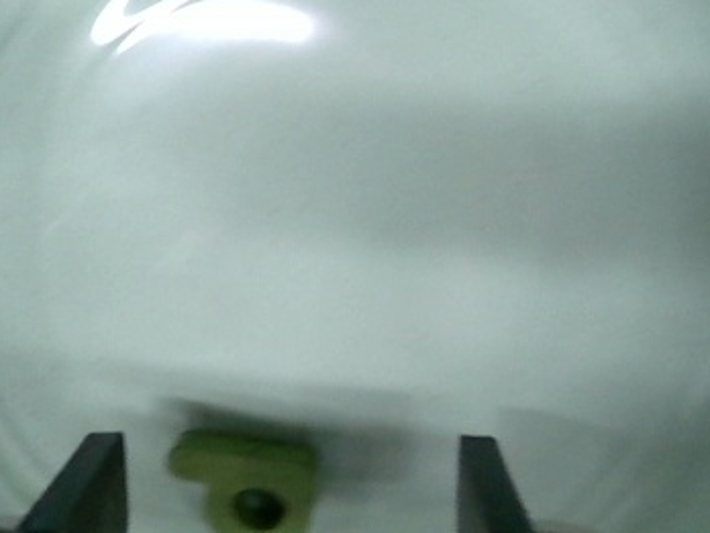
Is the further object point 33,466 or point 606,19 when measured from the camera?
point 33,466

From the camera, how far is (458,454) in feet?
0.533

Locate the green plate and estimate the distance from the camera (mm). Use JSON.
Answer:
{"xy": [353, 25], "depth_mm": 156}

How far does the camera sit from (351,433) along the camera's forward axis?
17.7 cm

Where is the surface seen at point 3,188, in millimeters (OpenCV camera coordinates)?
(-76, -17, 167)

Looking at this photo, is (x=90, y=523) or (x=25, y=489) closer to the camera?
(x=90, y=523)

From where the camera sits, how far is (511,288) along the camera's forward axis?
0.547 ft

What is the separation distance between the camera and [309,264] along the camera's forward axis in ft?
0.553

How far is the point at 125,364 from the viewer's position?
0.578 feet

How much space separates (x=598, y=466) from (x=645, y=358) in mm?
25

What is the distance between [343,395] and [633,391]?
0.061m

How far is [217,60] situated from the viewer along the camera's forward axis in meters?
0.159

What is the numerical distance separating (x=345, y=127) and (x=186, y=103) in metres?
0.033

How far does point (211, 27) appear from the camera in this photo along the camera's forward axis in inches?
6.20

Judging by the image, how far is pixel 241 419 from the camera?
0.178 meters

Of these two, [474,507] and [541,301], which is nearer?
[474,507]

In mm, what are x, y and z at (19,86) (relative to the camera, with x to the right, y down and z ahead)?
(-70, -38, 161)

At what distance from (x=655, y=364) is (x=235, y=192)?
0.308 feet
